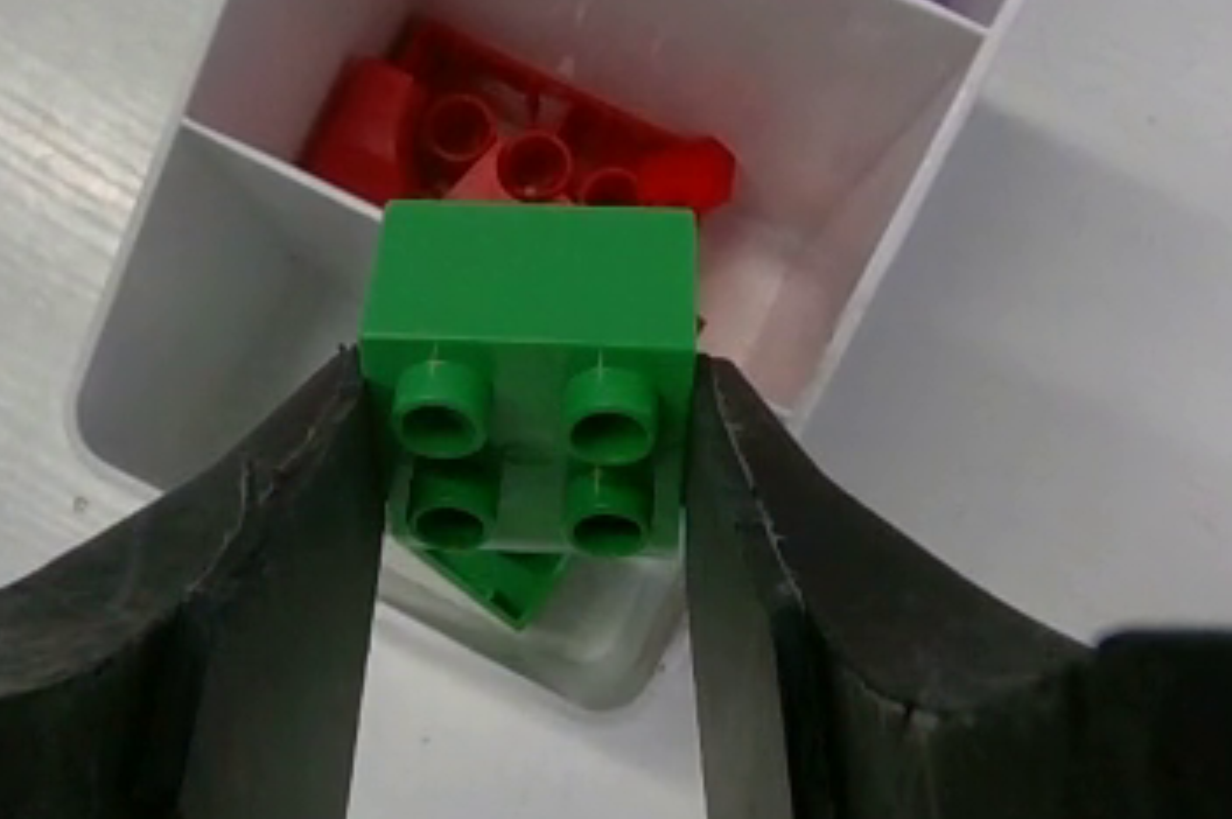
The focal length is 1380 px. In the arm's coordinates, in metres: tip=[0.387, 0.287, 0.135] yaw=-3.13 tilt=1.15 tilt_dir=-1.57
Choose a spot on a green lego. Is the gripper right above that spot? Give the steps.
Green lego: pixel (526, 334)
Going straight down, the gripper lands at: (532, 390)
Error right in the picture ≈ 0.000 m
Error up in the picture ≈ 0.001 m
Picture right, in the arm's axes = (cos(yaw), sin(yaw)) = (cos(-3.13), sin(-3.13)) = (-1.000, -0.012)
Picture up, in the arm's axes = (-sin(yaw), cos(yaw)) = (0.012, -1.000)
Move = error right × picture right + error up × picture up = 0.000 × (-1.000, -0.012) + 0.001 × (0.012, -1.000) = (0.000, -0.001) m
Target = tip + move = (0.387, 0.287) + (0.000, -0.001) = (0.387, 0.286) m
Distance to move = √(0.000² + (-0.001)²) = 0.001 m
Lined up (within 0.02 m)? 0.001 < 0.02, so yes
